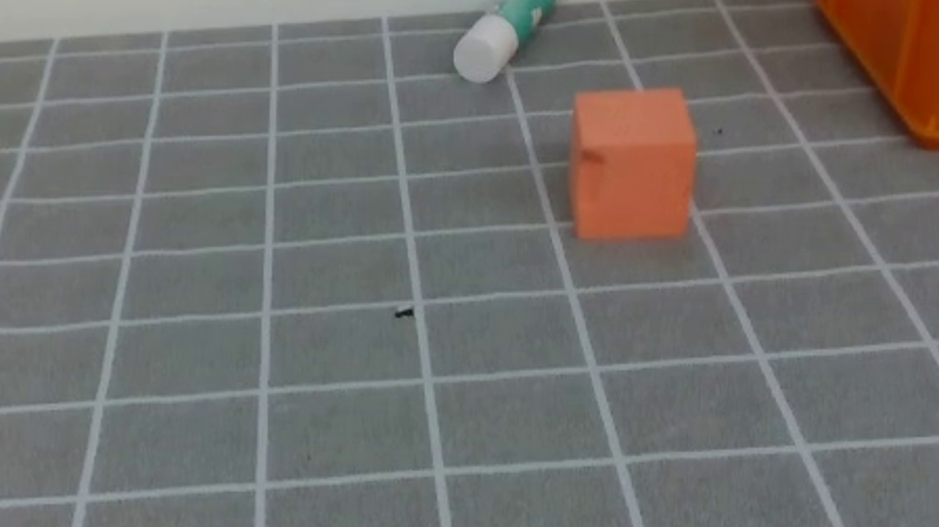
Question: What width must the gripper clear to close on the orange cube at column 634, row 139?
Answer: Roughly 1.6 inches

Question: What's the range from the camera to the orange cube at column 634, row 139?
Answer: Roughly 16.3 inches

